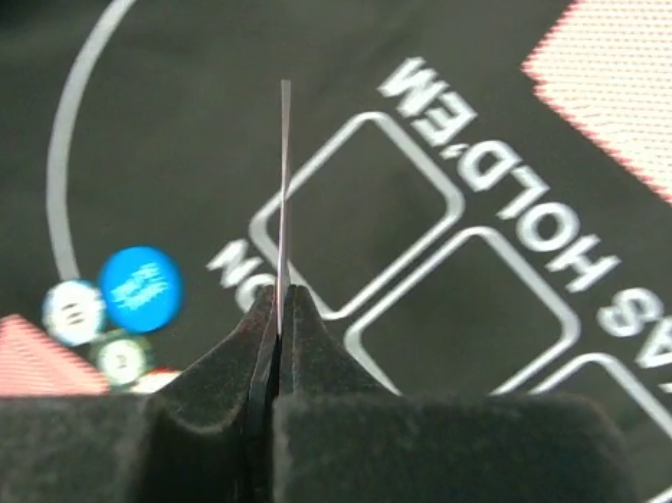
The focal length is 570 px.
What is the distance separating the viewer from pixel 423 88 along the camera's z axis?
0.277 metres

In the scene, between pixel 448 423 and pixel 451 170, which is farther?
pixel 451 170

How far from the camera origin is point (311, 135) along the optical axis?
0.295 metres

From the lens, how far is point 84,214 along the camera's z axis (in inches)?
13.40

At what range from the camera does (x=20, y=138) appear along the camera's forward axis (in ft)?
1.145

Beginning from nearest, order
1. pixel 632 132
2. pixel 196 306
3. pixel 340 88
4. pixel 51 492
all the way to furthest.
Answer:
1. pixel 51 492
2. pixel 632 132
3. pixel 340 88
4. pixel 196 306

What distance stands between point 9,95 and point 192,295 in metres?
0.182

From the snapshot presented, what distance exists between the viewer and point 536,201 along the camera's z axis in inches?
10.54

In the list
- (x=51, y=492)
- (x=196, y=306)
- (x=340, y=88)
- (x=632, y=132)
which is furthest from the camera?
(x=196, y=306)

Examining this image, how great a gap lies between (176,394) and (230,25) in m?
0.267

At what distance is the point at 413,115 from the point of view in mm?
280

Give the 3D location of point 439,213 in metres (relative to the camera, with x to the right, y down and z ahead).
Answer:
(0.051, -0.019, 0.281)

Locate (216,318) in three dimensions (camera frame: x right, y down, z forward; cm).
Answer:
(-6.8, 3.8, 32.0)

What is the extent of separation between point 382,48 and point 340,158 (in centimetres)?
5.9

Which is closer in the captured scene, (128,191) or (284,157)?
(284,157)

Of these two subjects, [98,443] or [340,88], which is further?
[340,88]

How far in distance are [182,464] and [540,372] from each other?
0.255 metres

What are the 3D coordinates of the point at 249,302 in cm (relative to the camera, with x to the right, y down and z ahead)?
(-4.8, 2.8, 31.3)

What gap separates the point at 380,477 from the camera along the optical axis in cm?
3.2

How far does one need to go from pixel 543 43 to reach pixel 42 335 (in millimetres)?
337

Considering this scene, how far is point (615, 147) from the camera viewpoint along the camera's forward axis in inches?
10.10

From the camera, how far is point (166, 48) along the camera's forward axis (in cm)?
31.5

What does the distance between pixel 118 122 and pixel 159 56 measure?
0.047m
